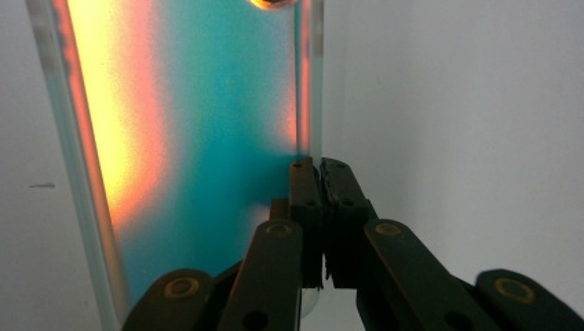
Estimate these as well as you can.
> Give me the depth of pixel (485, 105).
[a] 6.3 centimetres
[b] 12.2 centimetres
b
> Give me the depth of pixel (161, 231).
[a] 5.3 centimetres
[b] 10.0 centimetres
b
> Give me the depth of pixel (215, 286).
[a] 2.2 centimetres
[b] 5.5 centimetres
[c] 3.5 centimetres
b
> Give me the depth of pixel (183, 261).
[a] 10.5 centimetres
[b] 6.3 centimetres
a
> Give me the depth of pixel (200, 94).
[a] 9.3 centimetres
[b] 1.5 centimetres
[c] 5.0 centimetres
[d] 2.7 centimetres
a
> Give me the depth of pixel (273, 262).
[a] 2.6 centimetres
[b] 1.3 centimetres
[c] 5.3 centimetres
c
